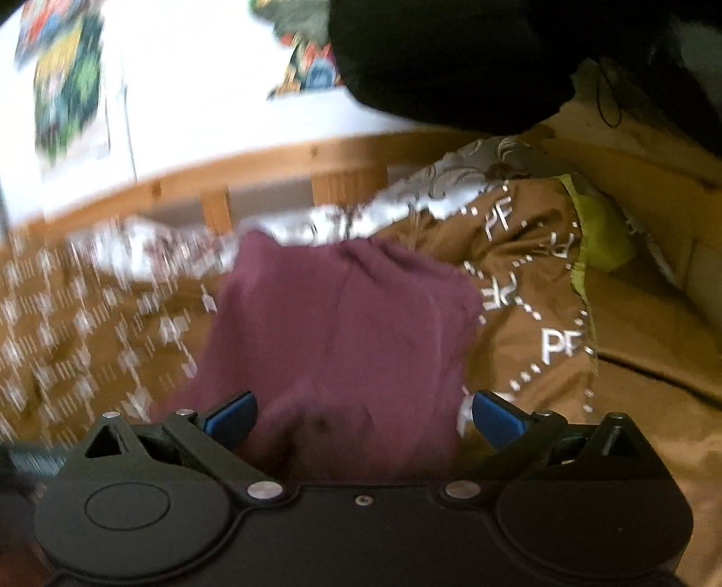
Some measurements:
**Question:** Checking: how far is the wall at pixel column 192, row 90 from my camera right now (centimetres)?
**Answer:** 44.3 centimetres.

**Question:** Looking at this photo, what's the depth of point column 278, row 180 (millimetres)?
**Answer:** 498 millimetres.

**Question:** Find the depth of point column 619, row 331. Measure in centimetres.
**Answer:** 19.0 centimetres.

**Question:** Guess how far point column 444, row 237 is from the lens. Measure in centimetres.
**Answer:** 26.4 centimetres.

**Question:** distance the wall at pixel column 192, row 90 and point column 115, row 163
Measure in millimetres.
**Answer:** 218 millimetres.

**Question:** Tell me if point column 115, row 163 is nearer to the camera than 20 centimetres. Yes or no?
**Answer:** No.

